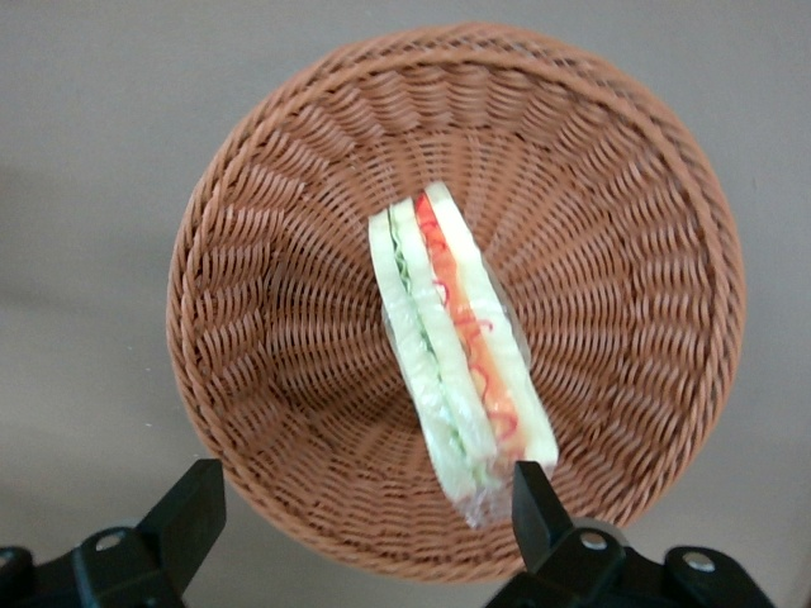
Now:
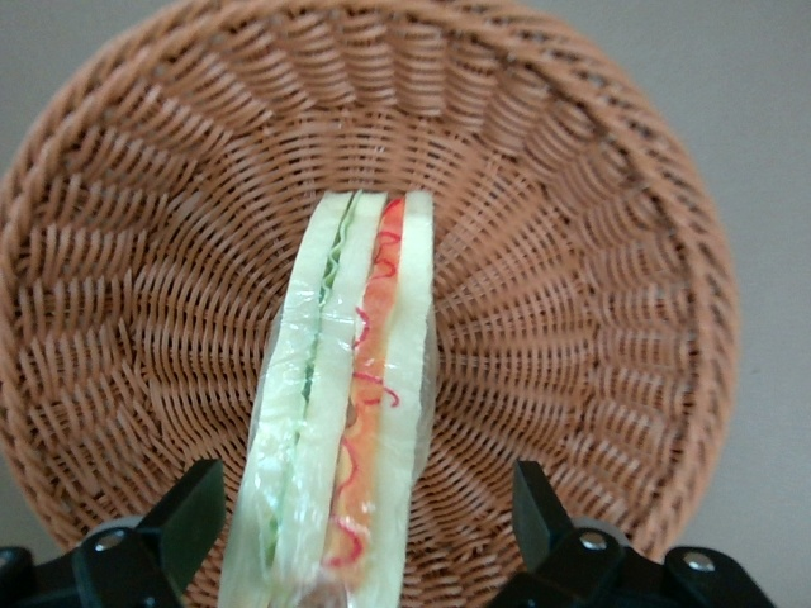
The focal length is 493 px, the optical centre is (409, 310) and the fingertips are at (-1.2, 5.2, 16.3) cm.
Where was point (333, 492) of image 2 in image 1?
[480, 397]
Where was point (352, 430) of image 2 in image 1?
[472, 357]
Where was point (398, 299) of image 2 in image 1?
[458, 261]
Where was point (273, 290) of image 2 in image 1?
[364, 305]
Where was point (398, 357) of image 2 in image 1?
[477, 297]
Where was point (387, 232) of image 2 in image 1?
[426, 222]
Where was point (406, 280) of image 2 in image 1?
[455, 247]
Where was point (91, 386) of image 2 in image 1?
[275, 433]
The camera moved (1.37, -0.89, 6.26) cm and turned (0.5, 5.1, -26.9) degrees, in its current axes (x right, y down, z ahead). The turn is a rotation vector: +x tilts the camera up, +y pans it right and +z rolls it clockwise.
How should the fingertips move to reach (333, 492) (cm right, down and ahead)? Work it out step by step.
Match in image 1: (480, 397)
Lens distortion: small
With the camera's turn undone = (480, 397) rotated by (-0.5, -5.1, 26.9) degrees = (390, 413)
Disparity in y = 413 - 492 = -79 px
Pixels from centre = 413 - 310 = 103 px
Depth = (focal length · move down - pixels from centre · move ahead) / disparity = (493 · (-0.89) - 103 · 6.26) / (-79) = (-438.77 - 644.78) / (-79) = -1083.55 / (-79) = 13.7 cm
Right of the camera = (x - centre x) · depth / focal length = (333 - 409) · 13.7 / 493 = -2.1 cm
Down from the camera = (y - centre y) · depth / focal length = (492 - 310) · 13.7 / 493 = 5.1 cm
Offset = (right, down, depth) - fingertips = (-2.1, 5.1, 13.7) - (-1.2, 5.2, 16.3) = (-0.9, -0.1, -2.6) cm
Is that point where the fingertips would close? maybe
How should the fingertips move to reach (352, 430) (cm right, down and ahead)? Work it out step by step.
Match in image 1: (472, 357)
Lens distortion: small
With the camera's turn undone = (472, 357) rotated by (-0.5, -5.1, 26.9) degrees = (401, 374)
Disparity in y = 374 - 430 = -56 px
Pixels from centre = 374 - 310 = 64 px
Depth = (focal length · move down - pixels from centre · move ahead) / disparity = (493 · (-0.89) - 64 · 6.26) / (-56) = (-438.77 - 400.64) / (-56) = -839.41 / (-56) = 15.0 cm
Right of the camera = (x - centre x) · depth / focal length = (352 - 409) · 15.0 / 493 = -1.7 cm
Down from the camera = (y - centre y) · depth / focal length = (430 - 310) · 15.0 / 493 = 3.7 cm
Offset = (right, down, depth) - fingertips = (-1.7, 3.7, 15.0) - (-1.2, 5.2, 16.3) = (-0.5, -1.5, -1.3) cm
Is that point where the fingertips would close? no
